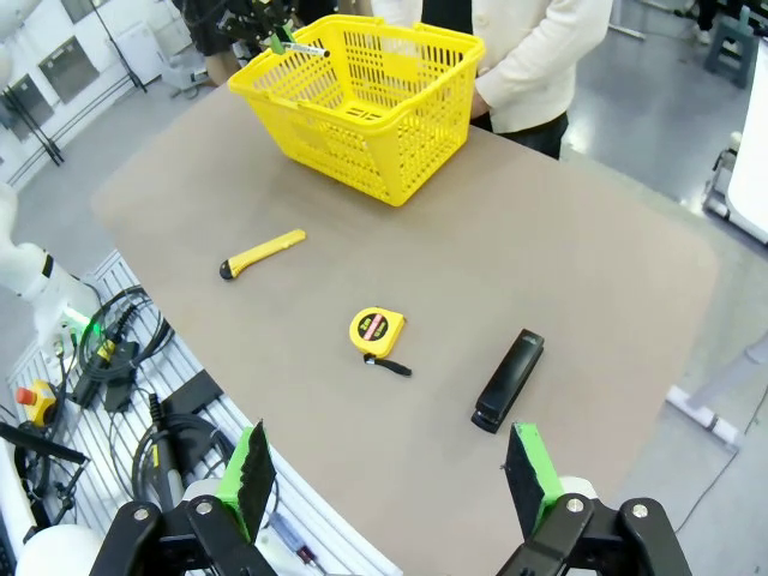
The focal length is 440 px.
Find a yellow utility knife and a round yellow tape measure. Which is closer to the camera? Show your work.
Yellow utility knife: at (231, 269), depth ~ 63.8 cm
Round yellow tape measure: at (375, 329), depth ~ 53.0 cm
Comparison: 53.0 < 63.8
Answer: round yellow tape measure
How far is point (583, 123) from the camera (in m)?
1.965
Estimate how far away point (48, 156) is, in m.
3.172
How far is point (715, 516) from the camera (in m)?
1.003
